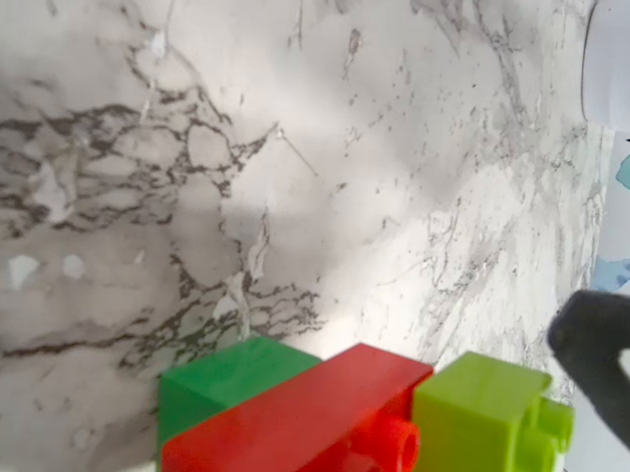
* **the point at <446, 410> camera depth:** 3.9 inches
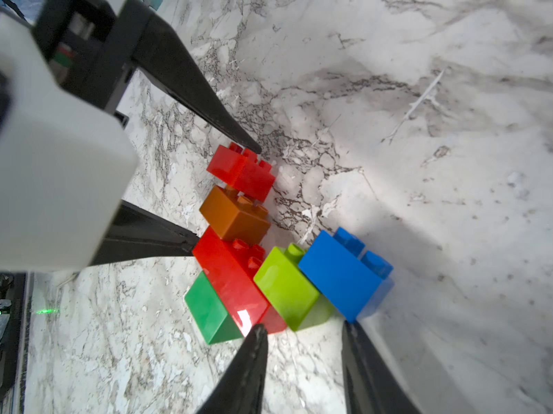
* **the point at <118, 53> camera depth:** 3.4 inches
